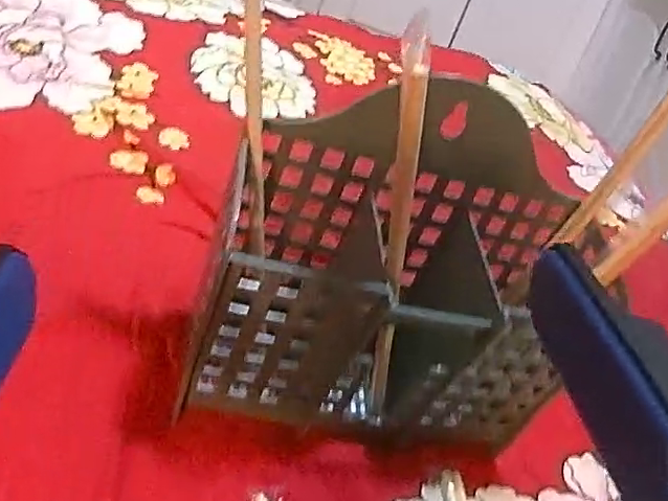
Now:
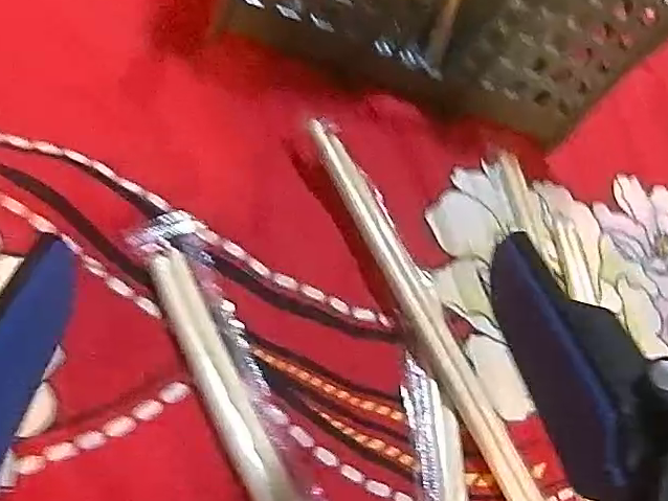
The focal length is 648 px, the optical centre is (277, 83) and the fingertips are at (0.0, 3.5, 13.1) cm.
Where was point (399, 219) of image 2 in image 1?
out of view
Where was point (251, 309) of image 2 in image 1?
out of view
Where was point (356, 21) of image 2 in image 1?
[297, 395]
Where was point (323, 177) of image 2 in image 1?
out of view
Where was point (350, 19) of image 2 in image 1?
[291, 394]
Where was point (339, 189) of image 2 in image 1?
out of view
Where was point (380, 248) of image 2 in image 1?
out of view
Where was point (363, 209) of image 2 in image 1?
out of view
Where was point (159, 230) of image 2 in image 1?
out of view
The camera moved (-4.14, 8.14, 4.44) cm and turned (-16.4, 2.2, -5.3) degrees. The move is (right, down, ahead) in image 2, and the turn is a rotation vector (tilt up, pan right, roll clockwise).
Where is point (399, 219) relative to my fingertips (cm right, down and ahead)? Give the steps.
Match in image 1: out of view, so can't triangulate
Estimated depth: about 21.7 cm
Right of the camera: about 4.2 cm
Down from the camera: about 4.7 cm
From the fingertips = (right, down, depth) - fingertips = (4.2, 4.7, 21.7) - (0.0, 3.5, 13.1) = (4.2, 1.2, 8.6) cm
Between the fingers? no
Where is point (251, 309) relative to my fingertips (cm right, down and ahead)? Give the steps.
Match in image 1: out of view, so can't triangulate
Estimated depth: about 17.4 cm
Right of the camera: about -0.7 cm
Down from the camera: about 6.3 cm
From the fingertips = (right, down, depth) - fingertips = (-0.7, 6.3, 17.4) - (0.0, 3.5, 13.1) = (-0.7, 2.8, 4.3) cm
Between the fingers? no
